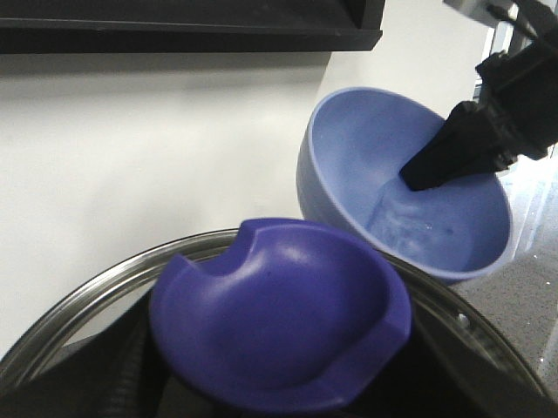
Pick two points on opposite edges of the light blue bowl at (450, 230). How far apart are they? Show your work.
True size ≈ 14.9 cm
Edges: (305, 135), (511, 228)
Size in pixels = √((511 - 305)² + (228 - 135)²) = 226 px
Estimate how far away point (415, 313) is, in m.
0.104
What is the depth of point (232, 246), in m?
0.118
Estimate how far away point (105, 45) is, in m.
0.330
